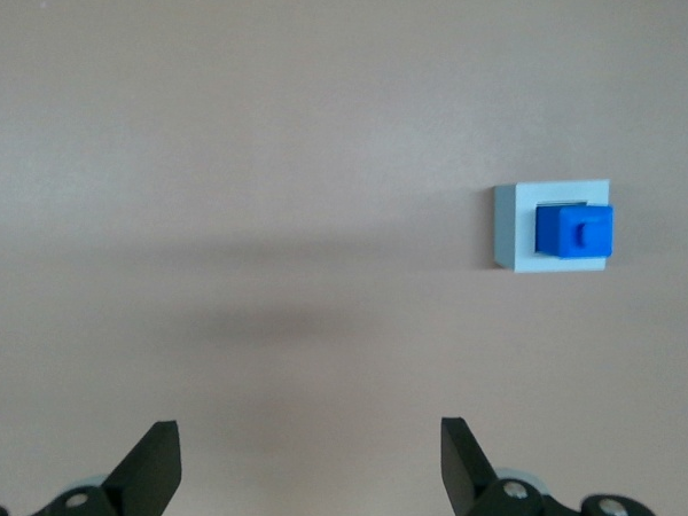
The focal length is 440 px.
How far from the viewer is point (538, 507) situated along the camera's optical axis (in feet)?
0.296

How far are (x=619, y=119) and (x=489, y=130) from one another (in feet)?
0.483

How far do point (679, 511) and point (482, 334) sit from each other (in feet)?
1.134

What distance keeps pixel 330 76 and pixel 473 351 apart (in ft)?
1.227

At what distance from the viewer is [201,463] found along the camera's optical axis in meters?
0.590

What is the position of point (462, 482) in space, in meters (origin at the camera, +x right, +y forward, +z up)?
(0.030, 0.110, -0.057)

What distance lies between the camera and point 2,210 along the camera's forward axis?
56.2 centimetres

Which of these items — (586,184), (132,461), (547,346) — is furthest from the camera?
(547,346)

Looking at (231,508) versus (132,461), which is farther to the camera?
(231,508)

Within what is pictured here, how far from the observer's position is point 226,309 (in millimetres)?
561

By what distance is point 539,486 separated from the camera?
1.843 feet

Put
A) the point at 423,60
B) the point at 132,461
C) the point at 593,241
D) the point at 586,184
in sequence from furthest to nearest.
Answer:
the point at 423,60 → the point at 586,184 → the point at 593,241 → the point at 132,461

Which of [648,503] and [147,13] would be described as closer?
[147,13]

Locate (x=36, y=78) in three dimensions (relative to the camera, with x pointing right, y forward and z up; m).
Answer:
(-0.377, 0.538, 0.220)

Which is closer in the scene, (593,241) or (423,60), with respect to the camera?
(593,241)

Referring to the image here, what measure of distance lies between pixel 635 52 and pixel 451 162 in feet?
0.767

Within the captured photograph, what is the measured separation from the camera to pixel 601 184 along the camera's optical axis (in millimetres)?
439

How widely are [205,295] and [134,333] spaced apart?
0.364 ft

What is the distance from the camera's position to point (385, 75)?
513mm

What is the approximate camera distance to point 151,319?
1.866 feet

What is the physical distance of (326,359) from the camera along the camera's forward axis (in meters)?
0.561

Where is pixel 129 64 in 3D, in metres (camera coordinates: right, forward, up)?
(-0.259, 0.529, 0.232)

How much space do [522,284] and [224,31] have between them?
46.5cm
